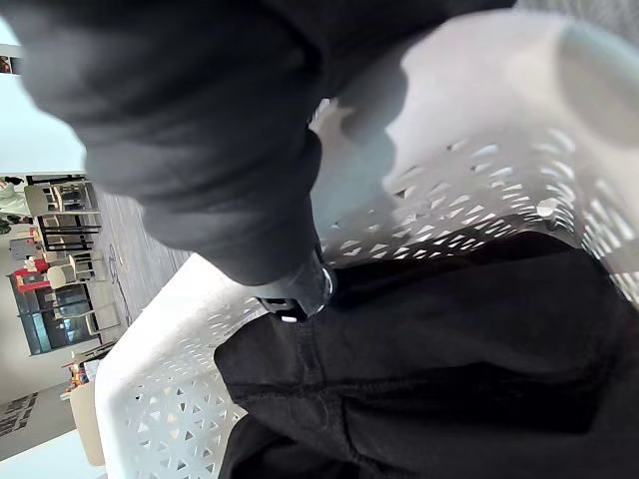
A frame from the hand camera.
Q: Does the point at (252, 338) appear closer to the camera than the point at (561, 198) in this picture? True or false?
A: false
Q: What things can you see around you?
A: I can see a white perforated basket, black clothing, a dark-sleeved arm-like shape with a gripper tip, and chairs and tables in the background.
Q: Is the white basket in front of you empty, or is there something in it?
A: It has black clothing in it.
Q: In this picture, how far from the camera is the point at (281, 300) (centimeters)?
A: 8.9 centimeters
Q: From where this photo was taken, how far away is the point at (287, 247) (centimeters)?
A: 6.7 centimeters
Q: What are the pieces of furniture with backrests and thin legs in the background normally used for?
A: They are chairs, which are normally used for sitting on.
